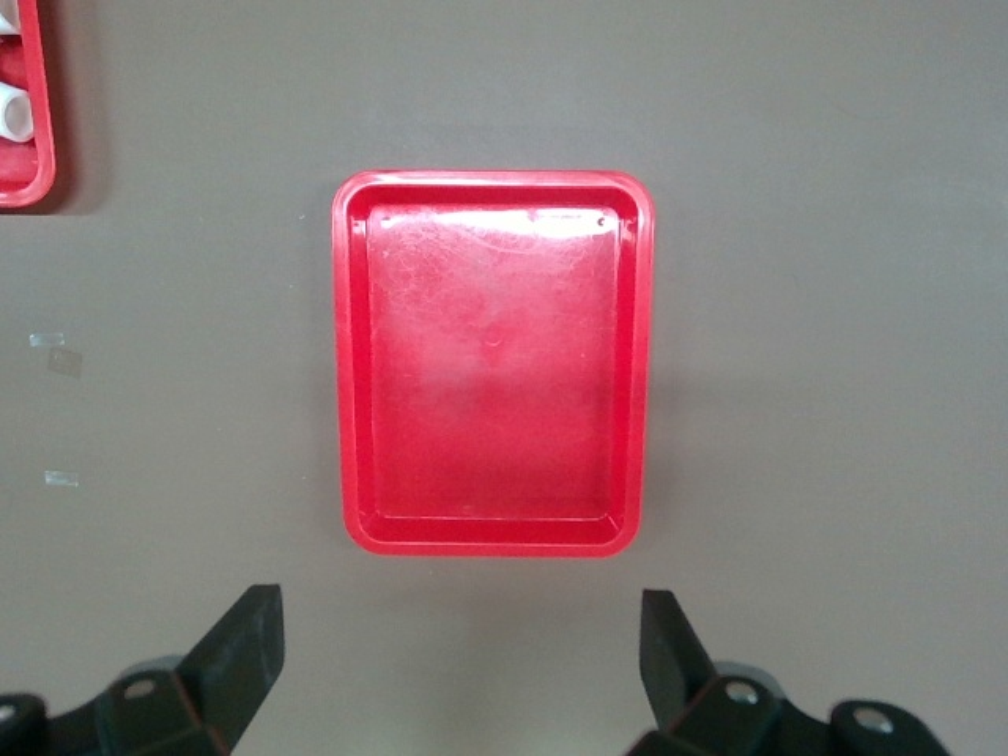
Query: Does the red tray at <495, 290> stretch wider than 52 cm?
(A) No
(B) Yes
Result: (A)
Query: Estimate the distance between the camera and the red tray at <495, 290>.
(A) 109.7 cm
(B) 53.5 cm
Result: (B)
